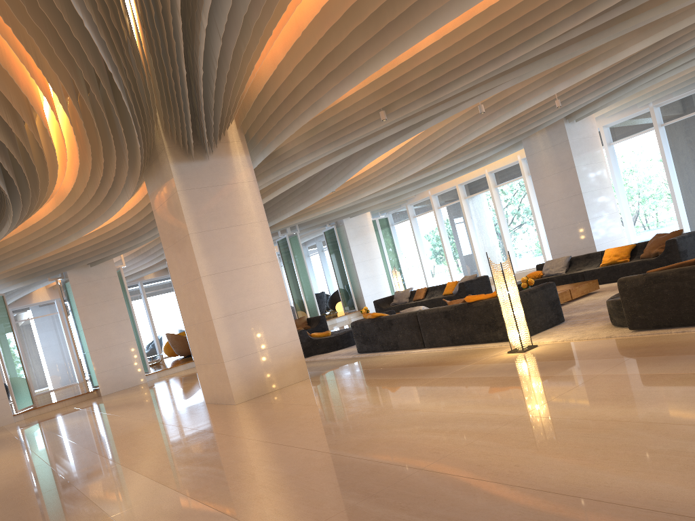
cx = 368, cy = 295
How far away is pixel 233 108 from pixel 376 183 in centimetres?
830

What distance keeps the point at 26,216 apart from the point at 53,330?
1412cm

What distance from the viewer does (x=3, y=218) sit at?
9657 millimetres

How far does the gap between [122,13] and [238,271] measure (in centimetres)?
393

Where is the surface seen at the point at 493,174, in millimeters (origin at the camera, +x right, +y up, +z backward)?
(3971, 3841, -19059)

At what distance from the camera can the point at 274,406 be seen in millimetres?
7602

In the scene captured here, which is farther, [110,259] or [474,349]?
[110,259]

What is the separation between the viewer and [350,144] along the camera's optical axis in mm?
10786

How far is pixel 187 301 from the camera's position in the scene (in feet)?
30.0

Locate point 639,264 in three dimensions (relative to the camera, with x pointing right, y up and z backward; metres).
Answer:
(4.76, 0.53, -10.56)

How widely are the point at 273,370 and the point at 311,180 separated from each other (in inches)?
263

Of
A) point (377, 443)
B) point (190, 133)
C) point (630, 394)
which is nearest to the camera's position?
point (630, 394)

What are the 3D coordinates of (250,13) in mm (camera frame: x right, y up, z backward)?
(-1071, 2571, -5485)

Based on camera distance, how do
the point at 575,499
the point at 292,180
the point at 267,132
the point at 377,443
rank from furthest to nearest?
1. the point at 292,180
2. the point at 267,132
3. the point at 377,443
4. the point at 575,499

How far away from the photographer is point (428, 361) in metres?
7.84

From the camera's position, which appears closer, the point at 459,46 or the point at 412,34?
the point at 412,34

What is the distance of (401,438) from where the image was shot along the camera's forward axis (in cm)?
463

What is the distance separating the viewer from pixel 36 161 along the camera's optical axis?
31.2 feet

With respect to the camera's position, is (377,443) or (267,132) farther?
(267,132)

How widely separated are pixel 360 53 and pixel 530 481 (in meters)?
5.17

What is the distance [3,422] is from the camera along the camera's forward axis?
15274 millimetres

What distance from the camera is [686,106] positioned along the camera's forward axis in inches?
554

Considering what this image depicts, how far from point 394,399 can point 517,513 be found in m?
3.29
